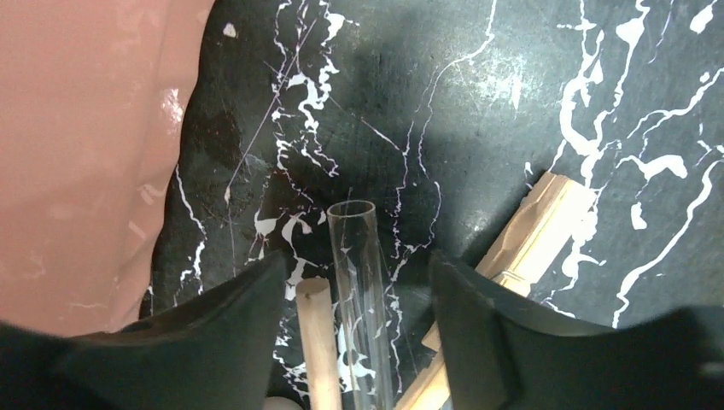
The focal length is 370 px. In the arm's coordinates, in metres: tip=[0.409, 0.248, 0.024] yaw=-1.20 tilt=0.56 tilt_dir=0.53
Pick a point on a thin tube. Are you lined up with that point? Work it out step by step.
Thin tube: pixel (350, 213)
Where the gripper would land: (343, 251)
Gap right in the image ≈ 0.003 m
Gap up in the image ≈ 0.016 m
Image right, in the arm's axes = (cos(yaw), sin(yaw)) = (cos(-1.20), sin(-1.20)) = (0.362, -0.932)
Image up, in the arm's axes = (-sin(yaw), cos(yaw)) = (0.932, 0.362)
Move = gap right · image right + gap up · image up = 0.003 · (0.362, -0.932) + 0.016 · (0.932, 0.362) = (0.016, 0.003) m
Goal = tip + move = (0.409, 0.248) + (0.016, 0.003) = (0.425, 0.251) m
Distance to move = √(0.016² + 0.003²) = 0.016 m
Lined up (within 0.02 m)? 0.016 < 0.02, so yes
